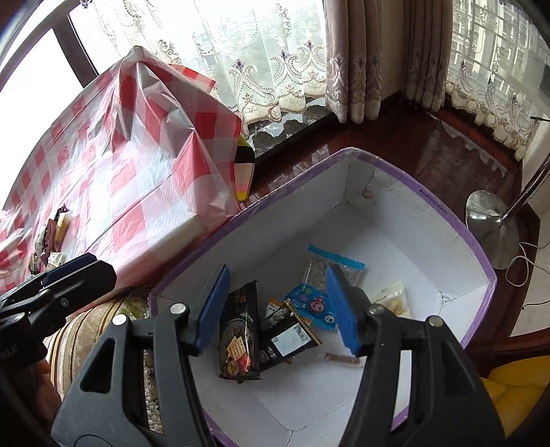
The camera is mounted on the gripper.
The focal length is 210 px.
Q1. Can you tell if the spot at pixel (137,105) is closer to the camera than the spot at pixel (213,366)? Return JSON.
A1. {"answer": false}

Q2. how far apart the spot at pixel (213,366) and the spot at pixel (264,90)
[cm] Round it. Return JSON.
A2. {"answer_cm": 101}

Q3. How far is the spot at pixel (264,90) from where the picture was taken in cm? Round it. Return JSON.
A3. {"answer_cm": 86}

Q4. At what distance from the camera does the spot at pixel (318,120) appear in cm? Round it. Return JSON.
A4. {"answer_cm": 104}

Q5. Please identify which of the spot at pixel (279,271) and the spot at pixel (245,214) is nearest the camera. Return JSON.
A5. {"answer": "spot at pixel (245,214)"}

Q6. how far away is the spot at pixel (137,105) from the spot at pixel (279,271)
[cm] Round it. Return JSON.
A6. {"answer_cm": 34}

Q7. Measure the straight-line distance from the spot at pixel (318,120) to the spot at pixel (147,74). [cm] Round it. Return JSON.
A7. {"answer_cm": 96}

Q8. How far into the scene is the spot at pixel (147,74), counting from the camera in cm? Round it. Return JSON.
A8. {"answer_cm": 22}

